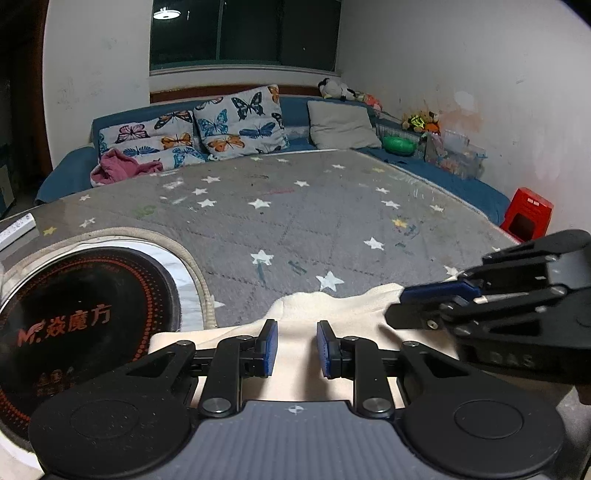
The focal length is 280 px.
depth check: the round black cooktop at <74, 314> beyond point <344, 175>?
No

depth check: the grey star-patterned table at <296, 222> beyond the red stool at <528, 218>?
No

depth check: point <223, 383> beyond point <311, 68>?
No

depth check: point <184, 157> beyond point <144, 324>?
Yes

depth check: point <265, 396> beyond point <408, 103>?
No

